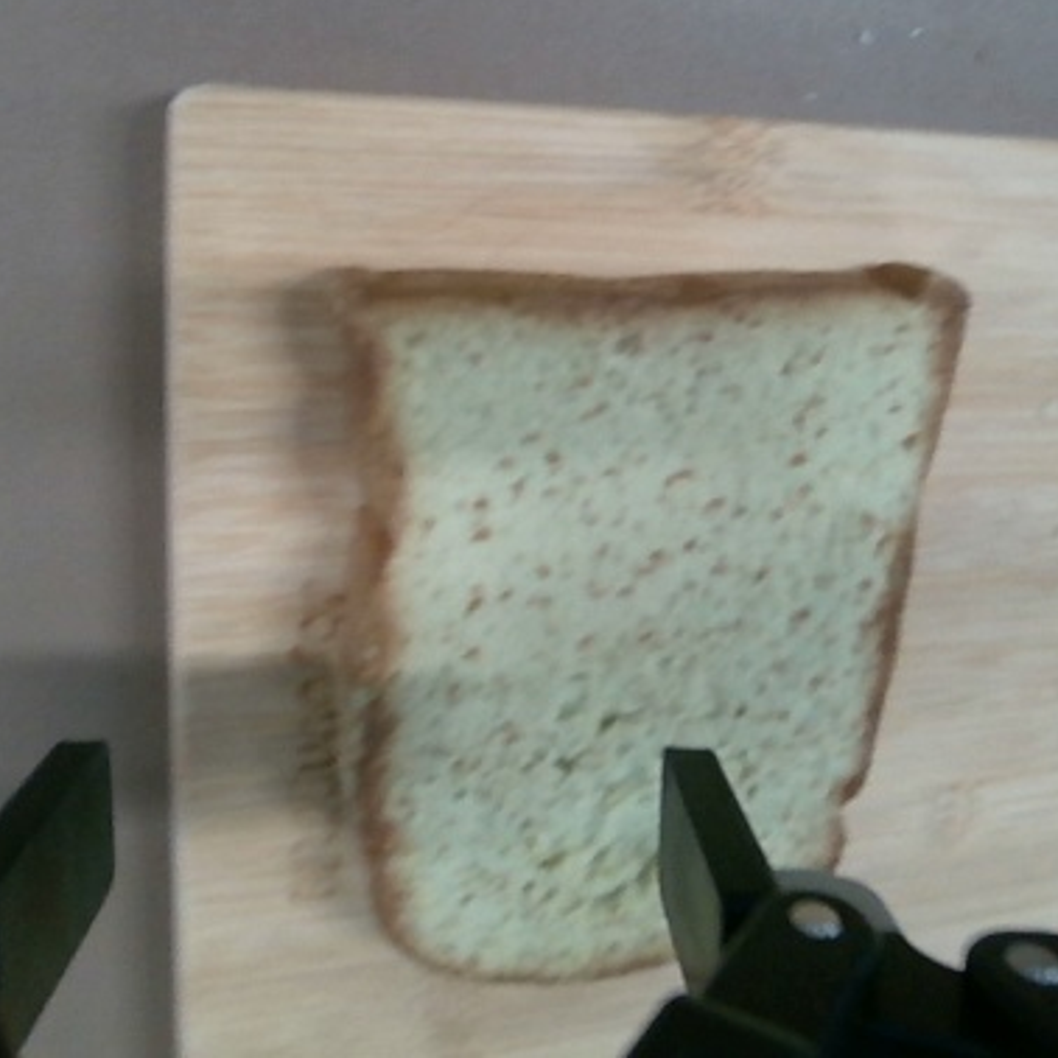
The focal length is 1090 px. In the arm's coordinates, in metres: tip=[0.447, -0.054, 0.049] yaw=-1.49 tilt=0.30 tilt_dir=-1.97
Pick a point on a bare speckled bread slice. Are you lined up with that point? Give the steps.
Bare speckled bread slice: at (642, 597)
Going straight down, the gripper lands at: (363, 700)
Gap right in the image ≈ 0.051 m
Gap up in the image ≈ 0.013 m
Image right, in the arm's axes = (cos(yaw), sin(yaw)) = (cos(-1.49), sin(-1.49)) = (0.081, -0.997)
Image up, in the arm's axes = (-sin(yaw), cos(yaw)) = (0.997, 0.081)
Move = gap right × image right + gap up × image up = 0.051 × (0.081, -0.997) + 0.013 × (0.997, 0.081) = (0.017, -0.050) m
Target = tip + move = (0.447, -0.054) + (0.017, -0.050) = (0.464, -0.104) m
Length of the move = √(0.017² + (-0.050)²) = 0.053 m
Lined up (within 0.02 m)? 0.053 ≥ 0.02, so no
